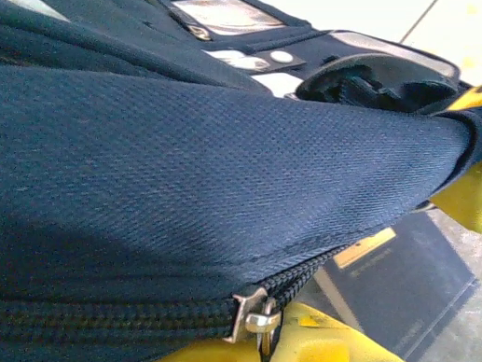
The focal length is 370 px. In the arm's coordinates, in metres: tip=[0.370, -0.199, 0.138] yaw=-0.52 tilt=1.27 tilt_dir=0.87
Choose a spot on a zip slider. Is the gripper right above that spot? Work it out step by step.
Zip slider: at (257, 317)
Spot straight below the gripper: (271, 327)
Error right in the picture ≈ -0.014 m
Error up in the picture ≈ -0.008 m (measured parallel to the ground, though from here the point appears above the landing spot)
Picture right, in the arm's axes = (cos(yaw), sin(yaw)) = (cos(-0.52), sin(-0.52)) = (0.868, -0.497)
Picture up, in the arm's axes = (-sin(yaw), cos(yaw)) = (0.497, 0.868)
Move = error right × picture right + error up × picture up = -0.014 × (0.868, -0.497) + (-0.008) × (0.497, 0.868) = (-0.016, 0.000) m
Goal = tip + move = (0.370, -0.199) + (-0.016, 0.000) = (0.354, -0.199) m
Distance to move = √((-0.016)² + 0.000²) = 0.016 m
Lined up (within 0.02 m)? 0.016 < 0.02, so yes
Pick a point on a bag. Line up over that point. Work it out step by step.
Bag: at (160, 201)
Spot straight below the gripper: (271, 327)
Error right in the picture ≈ -0.039 m
Error up in the picture ≈ 0.002 m
Picture right, in the arm's axes = (cos(yaw), sin(yaw)) = (cos(-0.52), sin(-0.52)) = (0.868, -0.497)
Picture up, in the arm's axes = (-sin(yaw), cos(yaw)) = (0.497, 0.868)
Move = error right × picture right + error up × picture up = -0.039 × (0.868, -0.497) + 0.002 × (0.497, 0.868) = (-0.033, 0.021) m
Goal = tip + move = (0.370, -0.199) + (-0.033, 0.021) = (0.337, -0.178) m
Distance to move = √((-0.033)² + 0.021²) = 0.039 m
Already lined up (within 0.02 m)? 0.039 ≥ 0.02, so no
